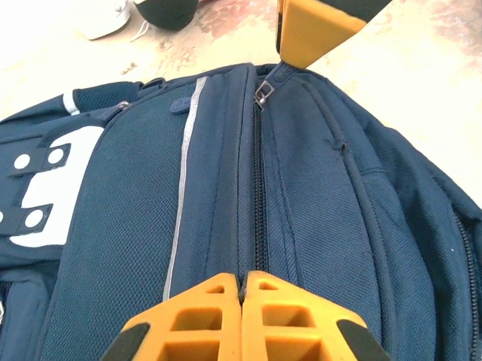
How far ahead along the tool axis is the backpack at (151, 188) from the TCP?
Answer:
3.2 inches
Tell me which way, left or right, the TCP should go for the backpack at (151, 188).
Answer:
Left
